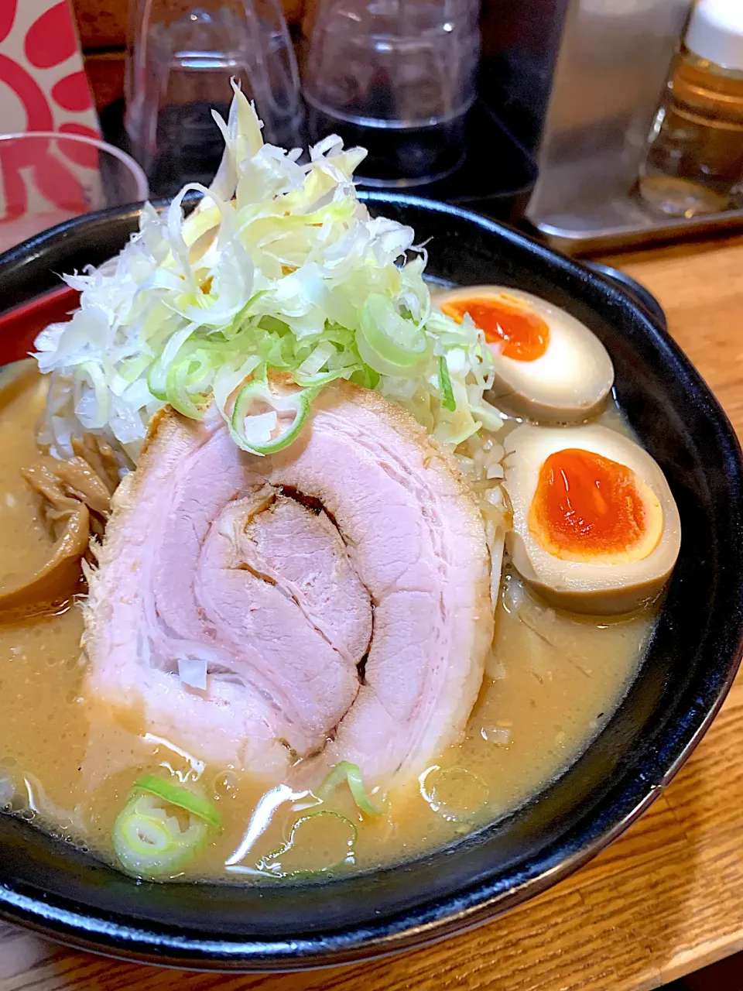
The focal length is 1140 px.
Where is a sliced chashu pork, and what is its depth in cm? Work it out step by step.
Position in the image: (296, 594)
Opposite edges: (91, 588), (487, 600)
Size in pixels = sqrt((487 - 91)^2 + (600 - 588)^2) = 396 px
Physical size: about 8.6 cm
Distance from the camera = focal length * physical size / size in pixels = 1140 * 8.6 / 396 = 24.8 cm
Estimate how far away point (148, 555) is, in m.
0.25
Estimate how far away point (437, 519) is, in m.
0.25
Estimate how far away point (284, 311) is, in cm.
25.0
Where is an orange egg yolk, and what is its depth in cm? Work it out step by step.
Position in the image: (594, 509)
Opposite edges: (537, 487), (660, 537)
Size in pixels = sqrt((660 - 537)^2 + (537 - 487)^2) = 133 px
Physical size: about 3.2 cm
Distance from the camera = focal length * physical size / size in pixels = 1140 * 3.2 / 133 = 27.4 cm
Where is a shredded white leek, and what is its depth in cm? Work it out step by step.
Position in the image: (261, 306)
Opposite edges: (35, 342), (467, 322)
Size in pixels = sqrt((467 - 35)^2 + (342 - 322)^2) = 432 px
Physical size: about 9.8 cm
Distance from the camera = focal length * physical size / size in pixels = 1140 * 9.8 / 432 = 25.9 cm
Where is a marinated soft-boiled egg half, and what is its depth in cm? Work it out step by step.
Position in the image: (588, 517)
Opposite edges: (525, 424), (642, 602)
Size in pixels = sqrt((642 - 525)^2 + (602 - 424)^2) = 213 px
Physical size: about 5.1 cm
Distance from the camera = focal length * physical size / size in pixels = 1140 * 5.1 / 213 = 27.3 cm
